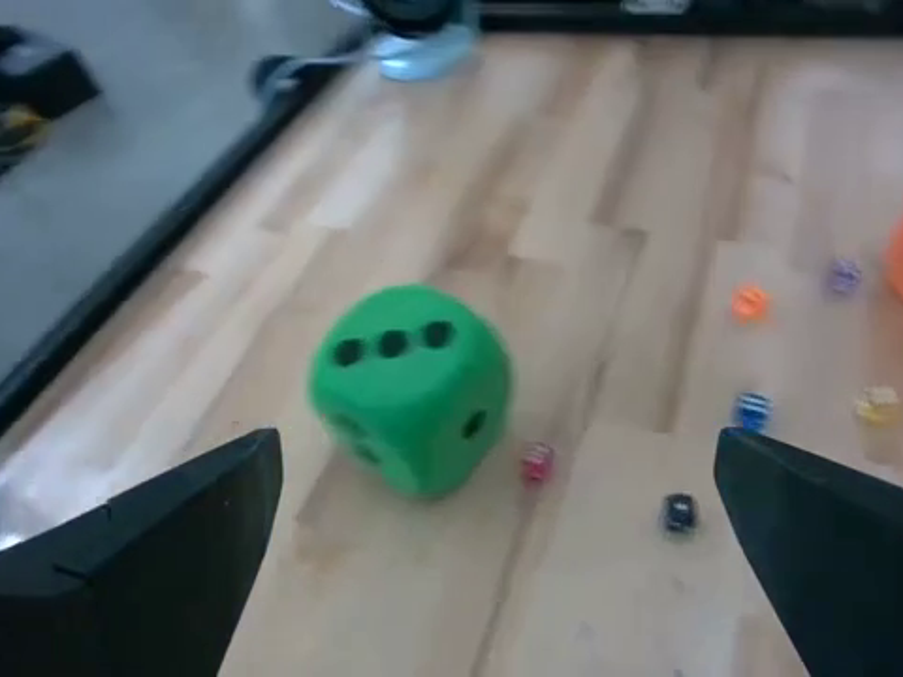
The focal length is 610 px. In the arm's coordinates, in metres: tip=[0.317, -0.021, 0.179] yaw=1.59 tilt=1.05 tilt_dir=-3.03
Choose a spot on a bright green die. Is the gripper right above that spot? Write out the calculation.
Bright green die: pixel (411, 377)
Where the gripper would land: (546, 676)
Error right in the picture ~ -0.046 m
Error up in the picture ~ 0.108 m
Picture right, in the arm's axes = (cos(yaw), sin(yaw)) = (cos(1.59), sin(1.59)) = (-0.019, 1.000)
Picture up, in the arm's axes = (-sin(yaw), cos(yaw)) = (-1.000, -0.019)
Move = error right * picture right + error up * picture up = -0.046 * (-0.019, 1.000) + 0.108 * (-1.000, -0.019) = (-0.107, -0.048) m
New position = tip + move = (0.317, -0.021) + (-0.107, -0.048) = (0.210, -0.069) m
Distance to move = sqrt((-0.107)**2 + (-0.048)**2) = 0.117 m
Lined up (within 0.02 m)? 0.117 >= 0.02, so no
